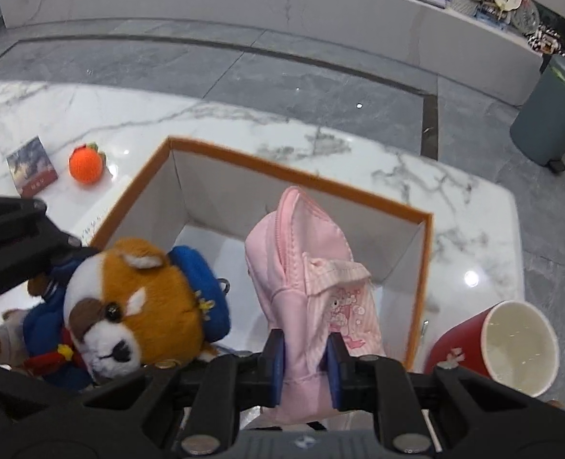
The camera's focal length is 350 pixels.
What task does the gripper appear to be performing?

Moving a soft item over a box

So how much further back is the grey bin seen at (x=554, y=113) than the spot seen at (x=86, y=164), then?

572 mm

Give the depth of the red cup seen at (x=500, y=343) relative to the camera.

249 mm

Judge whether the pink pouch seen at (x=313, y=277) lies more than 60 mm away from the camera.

yes

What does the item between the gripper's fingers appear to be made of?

Soft pink fabric

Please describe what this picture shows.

A black gripper is positioned around a pink fabric item above an open white box with an orange rim, on a white marble-patterned table with a plush dog, a small orange object and a red cup nearby.

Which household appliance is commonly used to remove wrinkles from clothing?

An iron

